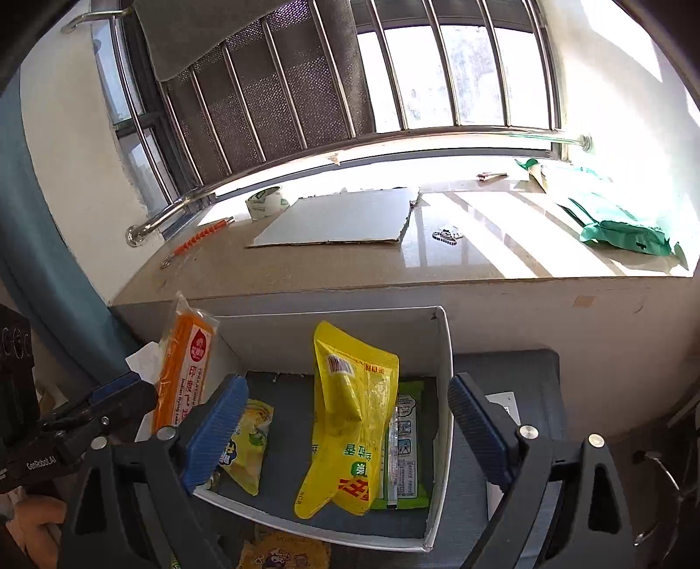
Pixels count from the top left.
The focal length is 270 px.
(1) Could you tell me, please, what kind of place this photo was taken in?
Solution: It was taken indoors, beside a bright window with metal bars and a curtain at the side.
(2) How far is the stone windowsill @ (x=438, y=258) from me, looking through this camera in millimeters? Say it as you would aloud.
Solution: two hundred ninety-six millimetres
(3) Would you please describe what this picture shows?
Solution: A robot gripper is positioned over an open box holding several colourful packets, in front of a sunlit windowsill with a few items on it and metal bars across the window.
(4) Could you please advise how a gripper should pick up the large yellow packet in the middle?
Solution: Close the jaws gently around its sides and lift it straight up, so the soft packaging isn't crushed or torn.
